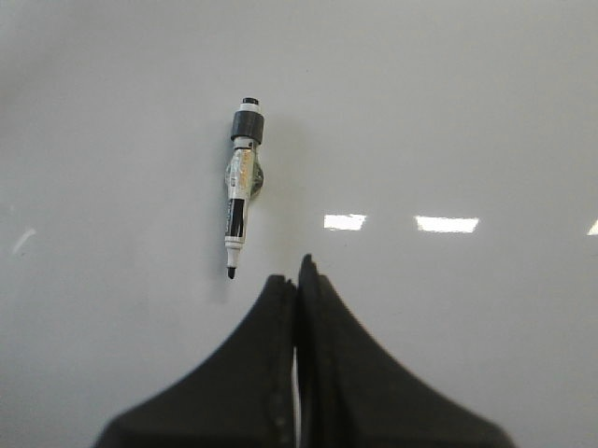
1. Check: the spot at pixel (x=278, y=147) nearer than 820 millimeters to camera?
Yes.
2. I need the actual distance from the spot at pixel (x=280, y=314) to the spot at pixel (x=278, y=147), not the on-screen one. Answer in a sentence.
In the real scene, the spot at pixel (x=280, y=314) and the spot at pixel (x=278, y=147) are separated by 283 millimeters, point to point.
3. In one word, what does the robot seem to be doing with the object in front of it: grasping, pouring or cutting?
grasping
4. Straight-line distance, the black-tipped marker at (x=242, y=188) to the whiteboard at (x=467, y=111)? Answer in a sentence.
Measured in 3D, the distance from the black-tipped marker at (x=242, y=188) to the whiteboard at (x=467, y=111) is 197 millimeters.
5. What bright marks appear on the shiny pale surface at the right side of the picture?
white light reflections
6. The black-tipped marker at (x=242, y=188) vs the spot at pixel (x=280, y=314), which is nearer the lens? Answer in a sentence.
The black-tipped marker at (x=242, y=188) and the spot at pixel (x=280, y=314) differ in depth, and the closer of them is the spot at pixel (x=280, y=314).
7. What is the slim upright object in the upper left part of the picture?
a marker pen
